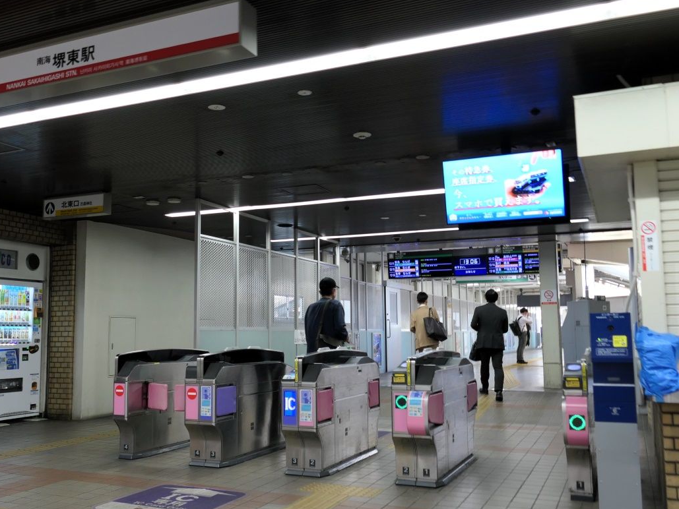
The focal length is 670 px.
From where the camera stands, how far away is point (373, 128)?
6801mm

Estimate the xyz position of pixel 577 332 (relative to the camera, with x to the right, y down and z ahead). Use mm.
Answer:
(4472, 1482, 13032)

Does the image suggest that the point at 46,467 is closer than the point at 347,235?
Yes

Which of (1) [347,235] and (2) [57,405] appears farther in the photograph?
(1) [347,235]

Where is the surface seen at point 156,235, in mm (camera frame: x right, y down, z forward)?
(-3626, -386, 12979)

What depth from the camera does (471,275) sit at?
578 inches

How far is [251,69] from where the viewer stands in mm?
5139

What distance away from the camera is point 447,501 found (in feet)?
18.6

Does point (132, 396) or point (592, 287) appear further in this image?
point (592, 287)

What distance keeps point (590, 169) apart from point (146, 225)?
8908mm

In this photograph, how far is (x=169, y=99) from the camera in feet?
18.6

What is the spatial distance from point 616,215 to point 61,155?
5919 millimetres

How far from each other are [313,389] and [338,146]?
2.68 meters

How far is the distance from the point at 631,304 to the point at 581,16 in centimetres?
264

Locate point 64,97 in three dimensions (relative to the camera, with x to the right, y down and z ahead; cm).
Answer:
(-231, -132, 547)

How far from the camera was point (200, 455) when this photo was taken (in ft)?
23.4

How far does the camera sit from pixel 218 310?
33.9 ft

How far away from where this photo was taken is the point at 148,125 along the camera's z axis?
6.38m

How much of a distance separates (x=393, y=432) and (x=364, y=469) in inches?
41.7

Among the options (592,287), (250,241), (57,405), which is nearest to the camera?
(57,405)

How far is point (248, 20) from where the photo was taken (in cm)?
388

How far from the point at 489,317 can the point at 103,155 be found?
286 inches

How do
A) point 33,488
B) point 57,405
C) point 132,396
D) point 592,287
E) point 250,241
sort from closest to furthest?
point 33,488
point 132,396
point 57,405
point 250,241
point 592,287
